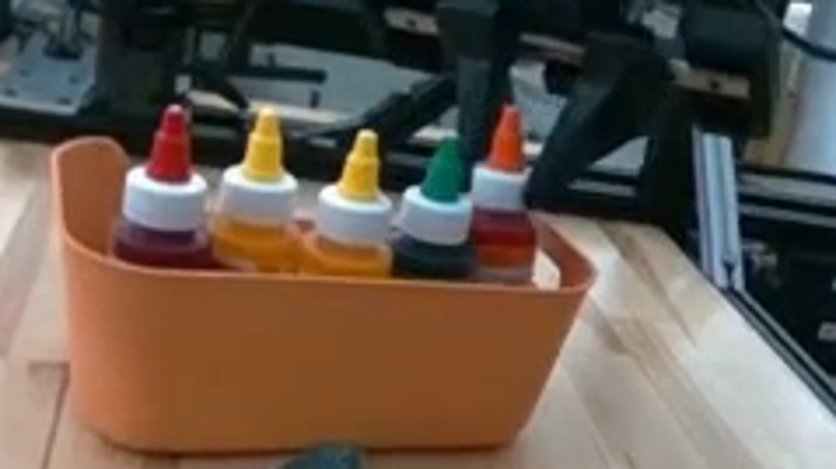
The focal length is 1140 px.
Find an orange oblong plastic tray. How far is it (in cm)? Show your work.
Pixel: (229, 362)
Opposite edges: (64, 284), (548, 378)
Apparent size = √((548 - 64)² + (378 - 284)²) = 493 px
True size ≈ 18.6 cm
Depth = focal length · true size / apparent size = 1140 · 18.6 / 493 = 43.0 cm
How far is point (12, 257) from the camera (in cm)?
53.6
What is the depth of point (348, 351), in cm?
43.0
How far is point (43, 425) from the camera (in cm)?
43.4
